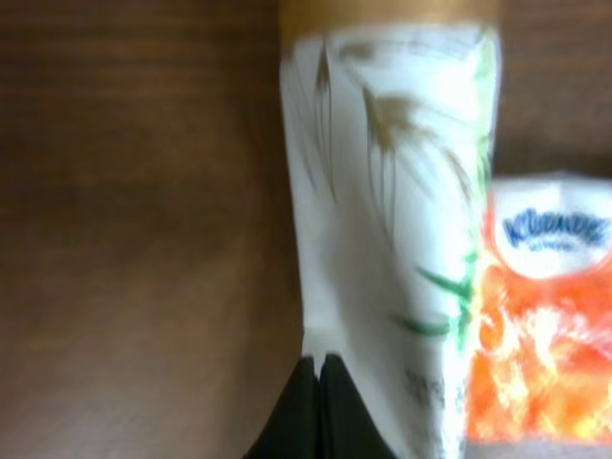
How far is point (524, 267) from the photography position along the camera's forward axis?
0.361 ft

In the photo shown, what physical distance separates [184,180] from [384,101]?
0.230 ft

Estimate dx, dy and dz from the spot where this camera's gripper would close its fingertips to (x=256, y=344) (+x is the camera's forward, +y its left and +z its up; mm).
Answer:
(44, 20, -5)

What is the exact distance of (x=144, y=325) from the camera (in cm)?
13.8

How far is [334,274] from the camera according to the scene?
0.109 meters

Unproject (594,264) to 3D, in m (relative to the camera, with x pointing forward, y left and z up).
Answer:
(0.110, -0.080, -0.010)

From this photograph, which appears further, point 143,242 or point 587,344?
point 143,242

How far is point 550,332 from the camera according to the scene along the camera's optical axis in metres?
0.112

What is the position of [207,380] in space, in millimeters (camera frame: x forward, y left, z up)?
(141, 33, -51)

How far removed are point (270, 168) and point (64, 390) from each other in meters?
0.101

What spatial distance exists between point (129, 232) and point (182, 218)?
0.017 meters

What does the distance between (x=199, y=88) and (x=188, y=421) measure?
11.0cm

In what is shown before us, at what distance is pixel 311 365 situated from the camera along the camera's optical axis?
3.47 inches

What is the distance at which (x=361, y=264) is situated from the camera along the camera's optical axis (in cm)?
10.2

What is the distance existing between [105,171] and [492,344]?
0.126 meters

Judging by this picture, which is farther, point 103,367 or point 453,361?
point 103,367

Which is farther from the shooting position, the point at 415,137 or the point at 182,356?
the point at 182,356

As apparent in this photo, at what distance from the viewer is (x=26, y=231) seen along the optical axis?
132mm

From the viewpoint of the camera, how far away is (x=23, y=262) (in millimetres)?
134

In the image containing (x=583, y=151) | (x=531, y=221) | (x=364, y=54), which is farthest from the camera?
(x=583, y=151)

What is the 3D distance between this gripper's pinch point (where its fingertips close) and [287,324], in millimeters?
44

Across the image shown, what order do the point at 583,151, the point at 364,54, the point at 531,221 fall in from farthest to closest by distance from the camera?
the point at 583,151
the point at 531,221
the point at 364,54

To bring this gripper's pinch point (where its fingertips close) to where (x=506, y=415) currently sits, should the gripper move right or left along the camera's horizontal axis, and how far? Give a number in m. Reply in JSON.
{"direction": "right", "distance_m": 0.055}

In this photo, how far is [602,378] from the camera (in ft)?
0.373

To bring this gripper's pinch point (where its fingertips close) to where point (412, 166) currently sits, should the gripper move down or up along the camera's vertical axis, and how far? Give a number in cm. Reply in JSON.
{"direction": "up", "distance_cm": 4.8}

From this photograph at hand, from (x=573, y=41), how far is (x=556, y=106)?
2.1cm

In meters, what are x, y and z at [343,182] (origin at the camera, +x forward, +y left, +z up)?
(0.098, -0.009, 0.011)
